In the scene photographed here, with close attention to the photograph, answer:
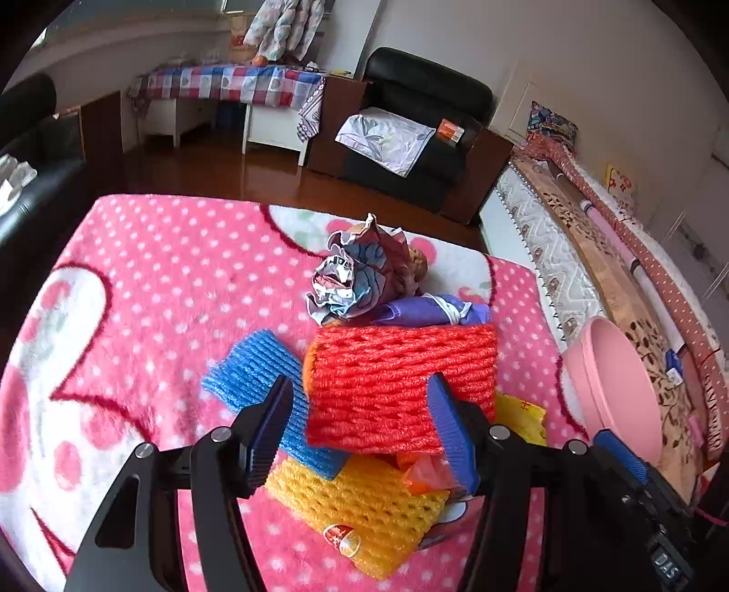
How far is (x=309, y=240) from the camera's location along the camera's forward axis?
0.764 ft

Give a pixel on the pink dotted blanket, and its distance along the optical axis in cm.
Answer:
[151,281], 16.6 cm

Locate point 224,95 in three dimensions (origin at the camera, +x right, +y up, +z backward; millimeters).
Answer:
(-708, 1096, -995)

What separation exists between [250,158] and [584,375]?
5.409ft

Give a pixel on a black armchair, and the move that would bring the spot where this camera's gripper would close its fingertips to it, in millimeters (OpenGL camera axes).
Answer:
(433,87), offset (418, 1346, -1110)

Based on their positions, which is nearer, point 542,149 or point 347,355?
point 347,355

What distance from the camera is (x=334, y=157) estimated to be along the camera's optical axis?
1.23m

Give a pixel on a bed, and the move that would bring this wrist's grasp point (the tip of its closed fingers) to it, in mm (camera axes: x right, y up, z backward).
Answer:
(593,255), offset (613, 178, -418)

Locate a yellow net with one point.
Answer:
[365,509]

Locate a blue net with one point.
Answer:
(255, 372)

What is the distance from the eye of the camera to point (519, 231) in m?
0.93

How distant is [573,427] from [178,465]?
284mm

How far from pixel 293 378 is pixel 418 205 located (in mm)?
1358

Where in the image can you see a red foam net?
[401, 364]

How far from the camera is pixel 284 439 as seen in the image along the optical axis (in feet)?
0.39

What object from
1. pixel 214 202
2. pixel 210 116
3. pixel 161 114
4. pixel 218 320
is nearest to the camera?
pixel 218 320

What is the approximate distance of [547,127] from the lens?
117.6cm

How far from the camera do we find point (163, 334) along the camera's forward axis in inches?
5.84

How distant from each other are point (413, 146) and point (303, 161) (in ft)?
1.91

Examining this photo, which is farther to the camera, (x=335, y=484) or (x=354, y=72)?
(x=354, y=72)

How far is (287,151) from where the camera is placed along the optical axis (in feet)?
4.67

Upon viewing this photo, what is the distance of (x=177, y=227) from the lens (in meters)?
0.20

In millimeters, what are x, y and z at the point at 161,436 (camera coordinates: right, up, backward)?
(-110, -70, -113)
